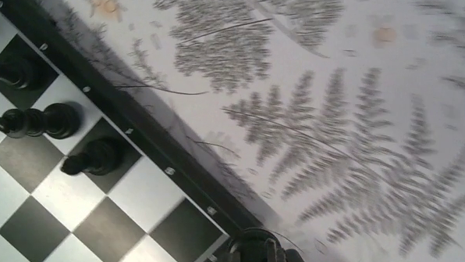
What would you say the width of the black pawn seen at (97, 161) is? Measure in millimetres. The span of the black pawn seen at (97, 161) from edge to edge is 17 millimetres.
